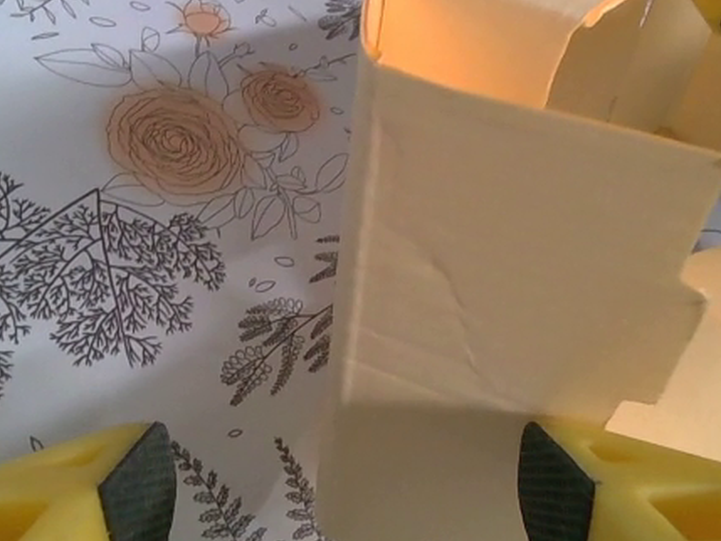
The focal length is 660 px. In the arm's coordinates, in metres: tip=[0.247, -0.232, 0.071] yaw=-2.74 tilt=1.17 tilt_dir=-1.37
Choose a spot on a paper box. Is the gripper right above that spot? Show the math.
Paper box: pixel (557, 118)
Going straight down, the gripper lands at: (231, 539)
Offset right in the picture ≈ 0.003 m
Offset up in the picture ≈ 0.023 m
Picture right, in the arm's axes = (cos(yaw), sin(yaw)) = (cos(-2.74), sin(-2.74)) = (-0.920, -0.391)
Picture up, in the arm's axes = (-sin(yaw), cos(yaw)) = (0.391, -0.920)
Move = offset right * picture right + offset up * picture up = 0.003 * (-0.920, -0.391) + 0.023 * (0.391, -0.920) = (0.006, -0.022) m
Target = tip + move = (0.247, -0.232) + (0.006, -0.022) = (0.253, -0.254) m
Length of the move = sqrt(0.006^2 + (-0.022)^2) = 0.023 m
Lined up (within 0.02 m)? 0.023 >= 0.02, so no
